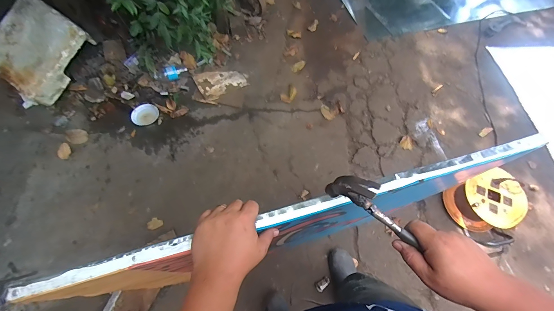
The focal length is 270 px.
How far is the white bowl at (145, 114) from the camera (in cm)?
151.3
